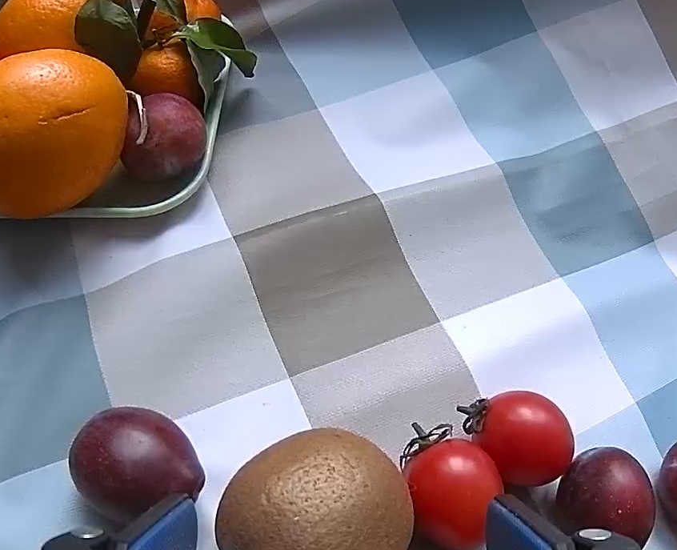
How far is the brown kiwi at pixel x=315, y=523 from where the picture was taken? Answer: 14.6 cm
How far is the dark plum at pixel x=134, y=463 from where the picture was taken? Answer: 16.1 cm
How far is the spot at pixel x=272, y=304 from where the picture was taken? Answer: 22.6 cm
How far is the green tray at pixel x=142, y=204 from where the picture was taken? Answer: 24.2 cm
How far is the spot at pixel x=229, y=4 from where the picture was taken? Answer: 30.7 cm
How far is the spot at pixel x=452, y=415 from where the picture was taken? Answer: 21.1 cm
